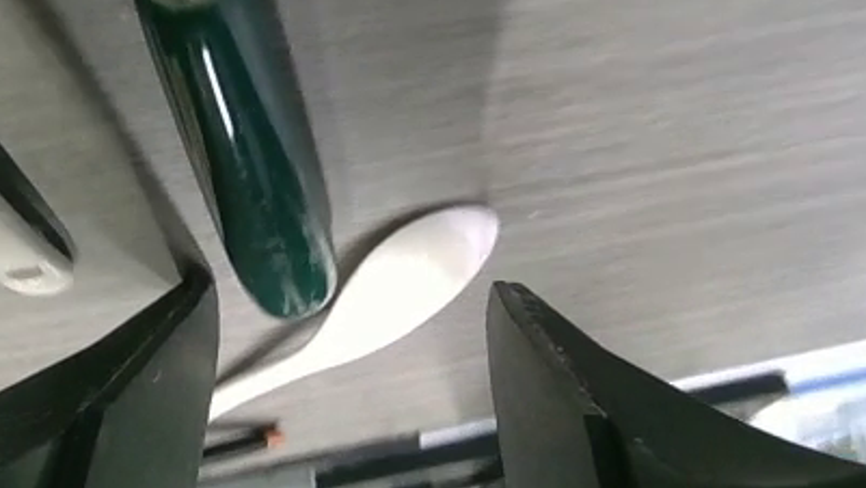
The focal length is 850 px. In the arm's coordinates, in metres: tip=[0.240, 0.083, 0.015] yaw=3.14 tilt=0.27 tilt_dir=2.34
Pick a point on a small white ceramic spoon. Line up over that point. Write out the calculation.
Small white ceramic spoon: at (428, 260)
Where the gripper would land: (344, 289)
Gap right in the picture ~ 0.015 m
Gap up in the picture ~ 0.003 m
Picture right, in the arm's axes = (cos(yaw), sin(yaw)) = (cos(3.14), sin(3.14)) = (-1.000, 0.002)
Picture up, in the arm's axes = (-sin(yaw), cos(yaw)) = (-0.002, -1.000)
Move = gap right * picture right + gap up * picture up = 0.015 * (-1.000, 0.002) + 0.003 * (-0.002, -1.000) = (-0.015, -0.003) m
Goal = tip + move = (0.240, 0.083) + (-0.015, -0.003) = (0.225, 0.080) m
Length of the move = sqrt((-0.015)**2 + (-0.003)**2) = 0.015 m
Already lined up (within 0.02 m)? 0.015 < 0.02, so yes
